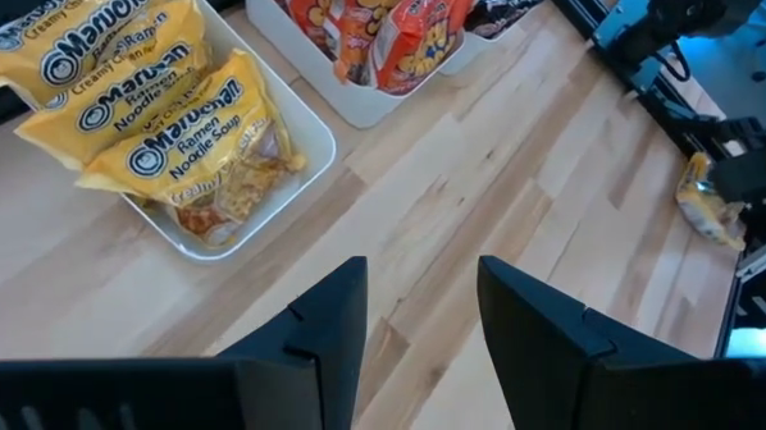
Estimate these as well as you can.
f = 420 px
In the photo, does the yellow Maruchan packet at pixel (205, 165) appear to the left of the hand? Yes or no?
yes
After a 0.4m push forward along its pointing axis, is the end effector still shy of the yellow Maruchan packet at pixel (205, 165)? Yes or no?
no
